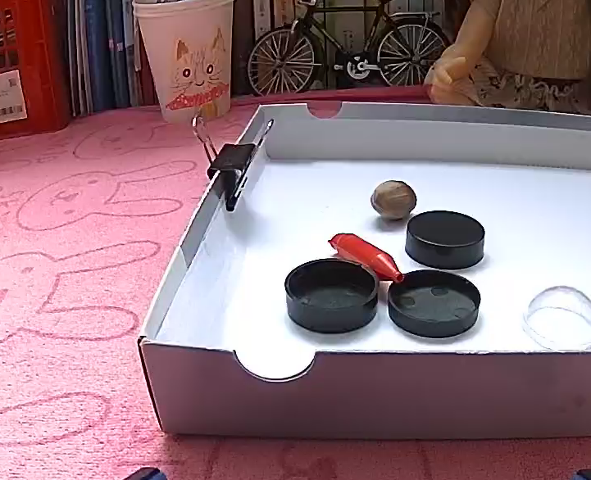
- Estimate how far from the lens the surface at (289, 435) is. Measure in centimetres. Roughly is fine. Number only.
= 17
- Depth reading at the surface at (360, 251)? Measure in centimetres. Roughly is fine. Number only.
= 24
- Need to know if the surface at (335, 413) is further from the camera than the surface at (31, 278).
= no
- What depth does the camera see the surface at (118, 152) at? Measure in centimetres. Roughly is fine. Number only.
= 42
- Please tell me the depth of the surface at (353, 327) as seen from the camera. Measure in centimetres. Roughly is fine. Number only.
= 21
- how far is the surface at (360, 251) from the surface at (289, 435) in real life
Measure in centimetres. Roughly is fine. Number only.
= 9
